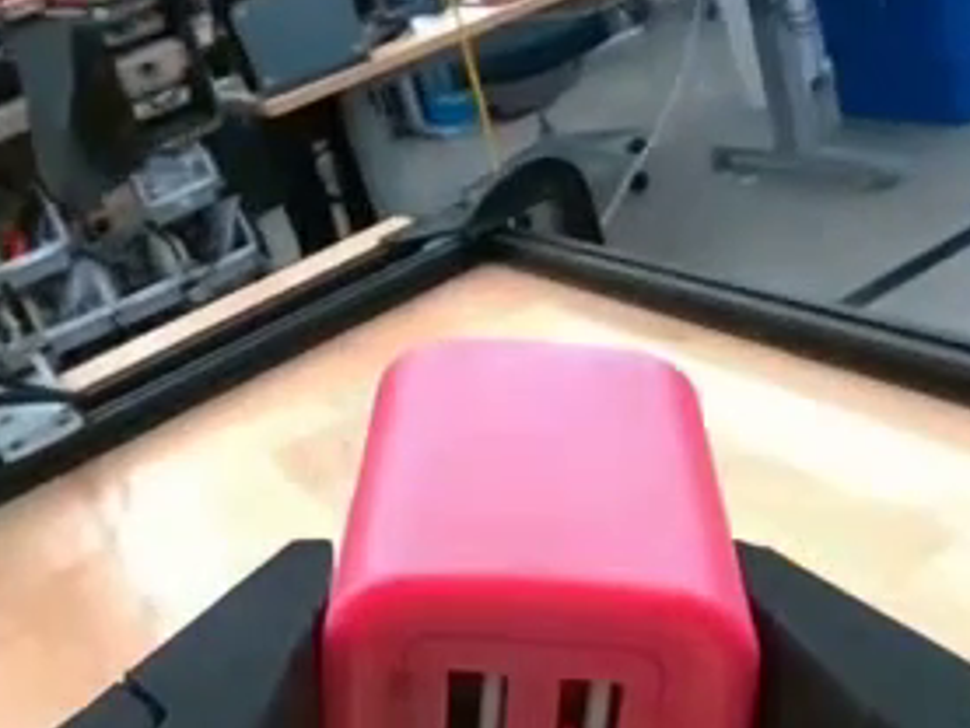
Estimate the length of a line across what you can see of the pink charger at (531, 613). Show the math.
Actual size ≈ 3.0 cm
Endpoints: (331, 601), (754, 627)
Size in the image = √((754 - 331)² + (627 - 601)²) = 424 px
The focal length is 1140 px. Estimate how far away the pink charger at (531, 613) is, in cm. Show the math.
Depth = focal length · actual size / size in the image = 1140 · 3.0 / 424 = 8.1 cm
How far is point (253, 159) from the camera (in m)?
2.48
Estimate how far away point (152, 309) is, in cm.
234.9
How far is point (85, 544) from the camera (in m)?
0.57
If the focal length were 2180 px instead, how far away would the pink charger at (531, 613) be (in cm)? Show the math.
Depth = focal length · actual size / size in the image = 2180 · 3.0 / 424 = 15.4 cm
